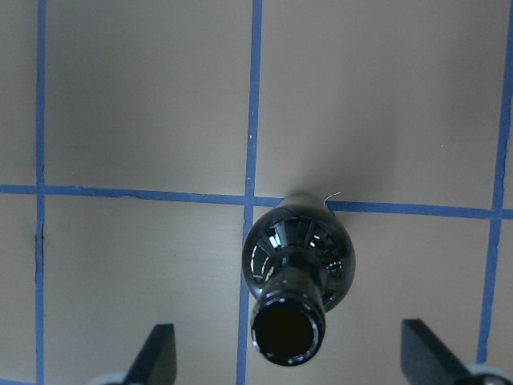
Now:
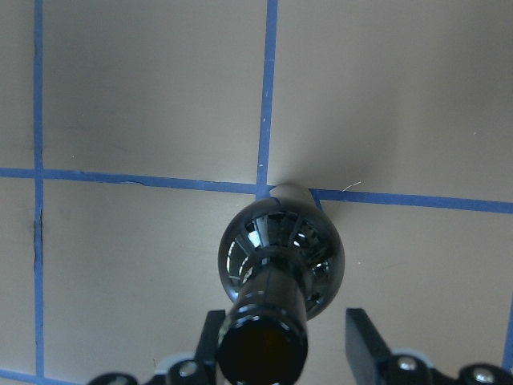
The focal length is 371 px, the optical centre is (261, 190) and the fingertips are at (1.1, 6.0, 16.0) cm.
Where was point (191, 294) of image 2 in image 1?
[184, 301]
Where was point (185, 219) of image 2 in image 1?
[179, 229]
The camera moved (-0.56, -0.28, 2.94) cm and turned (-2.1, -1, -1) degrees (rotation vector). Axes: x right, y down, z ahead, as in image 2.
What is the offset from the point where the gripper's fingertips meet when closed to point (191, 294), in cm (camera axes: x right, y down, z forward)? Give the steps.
In image 1: (184, 301)
Lens distortion: small
With the camera's turn undone = (184, 301) rotated by (2.1, 1, 1) degrees = (190, 285)
Shift in y = 285 - 294 = -9 px, too small to triangulate
Depth by eye: about 38.3 cm
Right of the camera = (x - centre x) * depth / focal length = (191 - 261) * 38.3 / 371 = -7.2 cm
Down from the camera = (y - centre y) * depth / focal length = (294 - 190) * 38.3 / 371 = 10.7 cm
From the fingertips = (right, down, depth) - fingertips = (-7.2, 10.7, 38.3) - (1.1, 6.0, 16.0) = (-8.3, 4.7, 22.3) cm
Between the fingers? no
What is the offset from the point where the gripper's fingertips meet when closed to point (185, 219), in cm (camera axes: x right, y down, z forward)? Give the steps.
In image 1: (179, 229)
Lens distortion: small
With the camera's turn undone = (179, 229) rotated by (2.1, 1, 1) degrees = (185, 214)
Shift in y = 214 - 219 = -5 px, too small to triangulate
Depth by eye: about 37.6 cm
Right of the camera = (x - centre x) * depth / focal length = (185 - 261) * 37.6 / 371 = -7.7 cm
Down from the camera = (y - centre y) * depth / focal length = (219 - 190) * 37.6 / 371 = 2.9 cm
From the fingertips = (right, down, depth) - fingertips = (-7.7, 2.9, 37.6) - (1.1, 6.0, 16.0) = (-8.8, -3.1, 21.6) cm
Between the fingers? no
